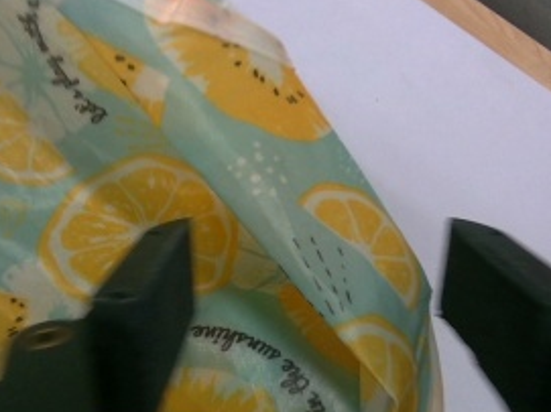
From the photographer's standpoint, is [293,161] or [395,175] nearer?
[293,161]

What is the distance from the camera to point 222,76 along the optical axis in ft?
0.375

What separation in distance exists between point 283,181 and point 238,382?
5.3cm

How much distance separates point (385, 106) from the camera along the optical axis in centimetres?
27.7

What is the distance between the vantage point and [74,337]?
0.064 metres

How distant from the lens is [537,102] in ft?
1.022

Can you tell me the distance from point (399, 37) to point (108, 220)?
0.261 metres

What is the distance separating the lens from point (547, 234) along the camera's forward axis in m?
0.260

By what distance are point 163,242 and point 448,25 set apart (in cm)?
31.6

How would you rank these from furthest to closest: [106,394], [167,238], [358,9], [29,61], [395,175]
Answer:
[358,9], [395,175], [29,61], [167,238], [106,394]

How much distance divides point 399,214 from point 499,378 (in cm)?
17.0

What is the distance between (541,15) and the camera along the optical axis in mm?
1429

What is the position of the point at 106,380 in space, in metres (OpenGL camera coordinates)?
(-0.027, -0.028, -0.069)

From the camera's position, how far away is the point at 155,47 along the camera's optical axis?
4.29 inches

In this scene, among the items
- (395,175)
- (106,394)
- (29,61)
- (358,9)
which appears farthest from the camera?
(358,9)

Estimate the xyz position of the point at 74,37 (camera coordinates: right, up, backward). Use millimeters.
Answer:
(-48, 40, -107)

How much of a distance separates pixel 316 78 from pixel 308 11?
5.9 centimetres

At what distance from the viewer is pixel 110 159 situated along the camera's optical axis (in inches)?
4.58

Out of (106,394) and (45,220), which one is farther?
(45,220)

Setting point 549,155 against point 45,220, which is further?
point 549,155

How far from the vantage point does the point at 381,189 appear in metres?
0.248

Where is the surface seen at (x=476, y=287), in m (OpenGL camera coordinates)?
(0.039, -0.016, -0.085)

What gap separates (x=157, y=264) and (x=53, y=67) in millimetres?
63
